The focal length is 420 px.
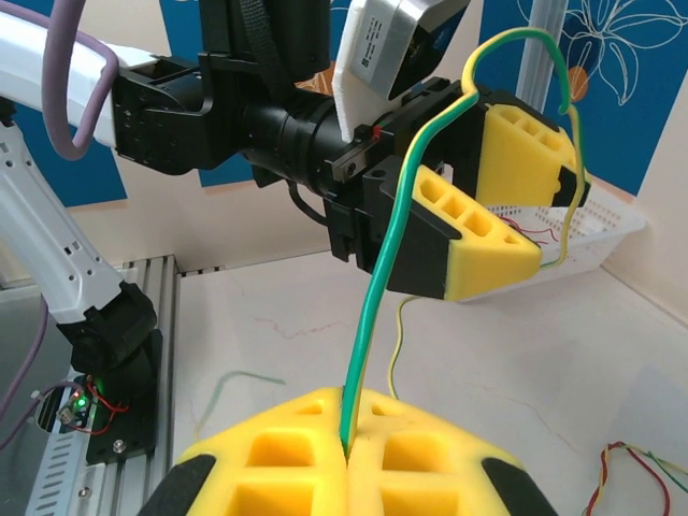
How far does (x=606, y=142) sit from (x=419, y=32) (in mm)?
684

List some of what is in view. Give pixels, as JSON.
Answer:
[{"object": "green cable", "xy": [376, 291]}]

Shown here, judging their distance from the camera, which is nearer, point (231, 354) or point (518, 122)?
point (518, 122)

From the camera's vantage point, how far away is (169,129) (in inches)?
10.02

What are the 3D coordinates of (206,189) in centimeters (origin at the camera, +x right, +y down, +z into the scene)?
(-23.9, -12.1, 74.7)

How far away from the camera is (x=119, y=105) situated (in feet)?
0.86

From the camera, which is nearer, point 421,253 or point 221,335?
point 421,253

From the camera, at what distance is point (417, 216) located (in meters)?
0.16

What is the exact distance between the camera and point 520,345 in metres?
0.58

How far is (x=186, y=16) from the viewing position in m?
0.60

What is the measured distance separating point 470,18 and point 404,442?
2.673ft

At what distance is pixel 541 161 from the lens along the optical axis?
0.666ft

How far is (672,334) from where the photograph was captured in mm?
585

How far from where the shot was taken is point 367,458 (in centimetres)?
6.4

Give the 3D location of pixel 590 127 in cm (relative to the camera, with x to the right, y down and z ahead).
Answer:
(43.0, -22.5, 72.2)

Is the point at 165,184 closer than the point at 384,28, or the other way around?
the point at 384,28

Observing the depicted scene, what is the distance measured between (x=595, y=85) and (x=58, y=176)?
2.902 feet
